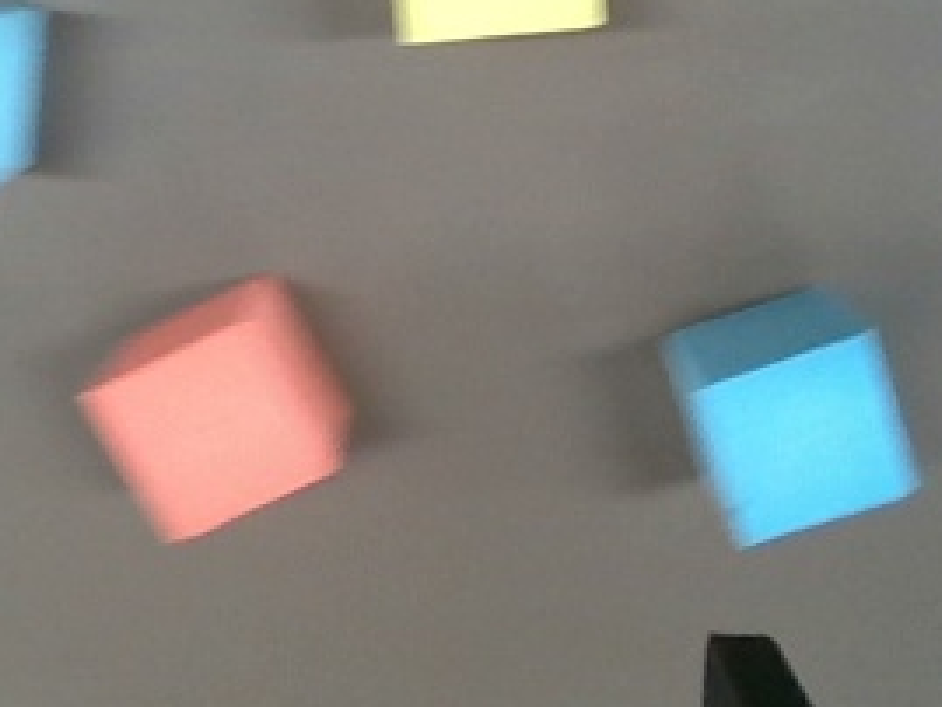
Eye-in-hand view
Sweeping a sheet leftward across the whole view, which ends up covered last: the light blue foam cube near (779, 383) or the orange block near (218, 407)? The orange block
Tap the orange block near (218, 407) on its side farthest from the light blue foam cube near (779, 383). Does it scoot left or right as the camera sees it? Right
